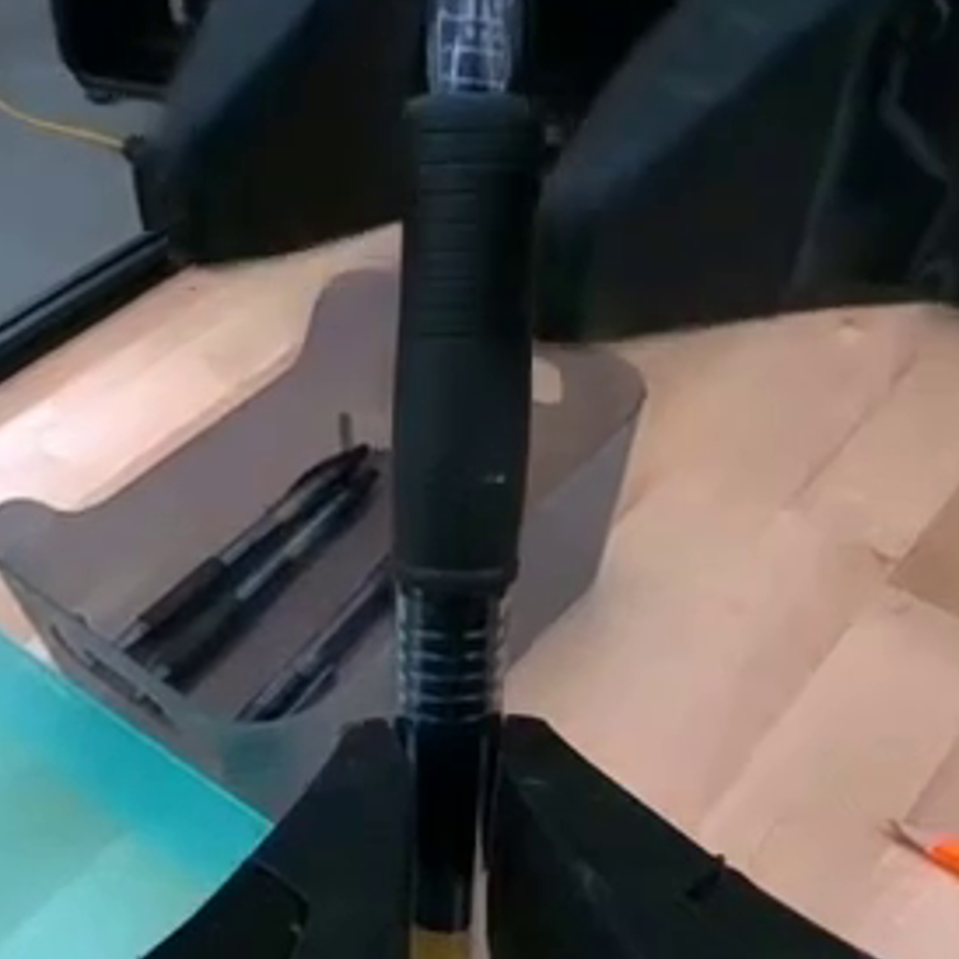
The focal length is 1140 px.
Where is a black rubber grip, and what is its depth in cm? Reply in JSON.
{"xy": [474, 131], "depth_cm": 8.1}
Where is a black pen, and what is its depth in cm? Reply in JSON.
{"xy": [320, 481], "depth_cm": 47.2}
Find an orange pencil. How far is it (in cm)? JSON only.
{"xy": [957, 855], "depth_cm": 34.0}
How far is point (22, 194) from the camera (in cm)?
259.1
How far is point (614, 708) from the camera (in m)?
0.39
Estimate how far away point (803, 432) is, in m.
0.48
